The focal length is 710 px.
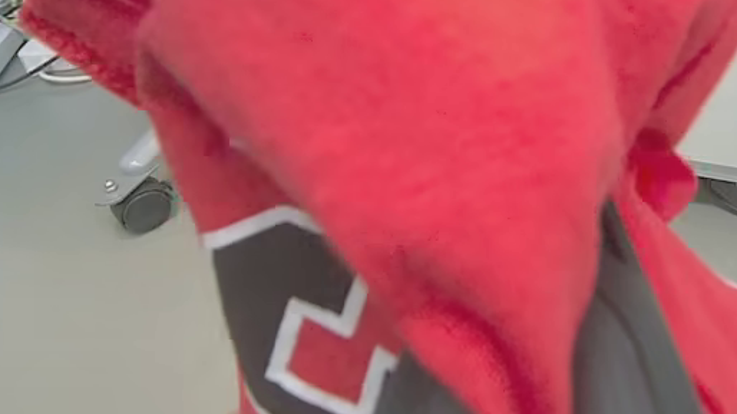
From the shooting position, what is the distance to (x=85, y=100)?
113.1cm

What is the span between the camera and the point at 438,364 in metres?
0.07

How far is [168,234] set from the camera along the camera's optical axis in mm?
882

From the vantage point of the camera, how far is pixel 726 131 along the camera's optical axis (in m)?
0.62

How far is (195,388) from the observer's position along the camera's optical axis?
721 mm

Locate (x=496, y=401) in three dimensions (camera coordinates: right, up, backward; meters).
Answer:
(0.012, -0.018, -0.066)

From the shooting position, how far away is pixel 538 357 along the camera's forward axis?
0.218 feet

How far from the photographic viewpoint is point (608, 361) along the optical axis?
6.6 cm

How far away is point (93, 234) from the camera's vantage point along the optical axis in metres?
0.91

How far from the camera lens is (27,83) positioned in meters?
1.20
